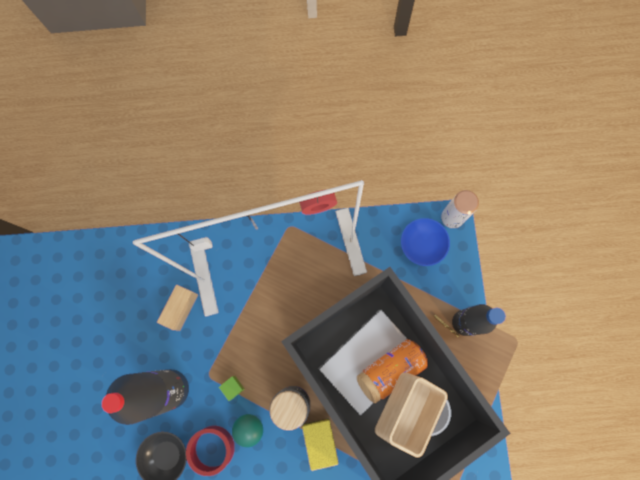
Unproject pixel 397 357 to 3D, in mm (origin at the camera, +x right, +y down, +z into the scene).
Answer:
(154, 234, 1021)

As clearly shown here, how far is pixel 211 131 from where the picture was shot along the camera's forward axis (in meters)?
2.041

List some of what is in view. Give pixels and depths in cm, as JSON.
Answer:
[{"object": "bottle", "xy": [145, 395], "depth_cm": 90.2}, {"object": "jar", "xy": [391, 370], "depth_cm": 100.6}]

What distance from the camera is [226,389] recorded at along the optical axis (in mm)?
1106

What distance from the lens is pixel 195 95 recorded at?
2076mm

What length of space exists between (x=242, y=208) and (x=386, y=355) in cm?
108.9

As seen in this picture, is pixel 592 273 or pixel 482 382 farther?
pixel 592 273

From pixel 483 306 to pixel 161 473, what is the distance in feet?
2.502

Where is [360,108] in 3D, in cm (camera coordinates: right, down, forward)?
(16.2, -52.5, 204.8)

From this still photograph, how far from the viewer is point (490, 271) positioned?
1898mm

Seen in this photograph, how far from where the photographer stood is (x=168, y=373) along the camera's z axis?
106.8 centimetres

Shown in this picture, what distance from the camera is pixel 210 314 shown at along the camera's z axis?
1.167 meters

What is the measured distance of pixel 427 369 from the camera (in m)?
1.138

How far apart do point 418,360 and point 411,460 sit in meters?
0.244

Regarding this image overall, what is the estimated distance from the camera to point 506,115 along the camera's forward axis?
2028 mm

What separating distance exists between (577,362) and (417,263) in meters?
1.031

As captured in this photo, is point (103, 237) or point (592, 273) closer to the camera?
point (103, 237)

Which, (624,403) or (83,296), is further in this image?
(624,403)
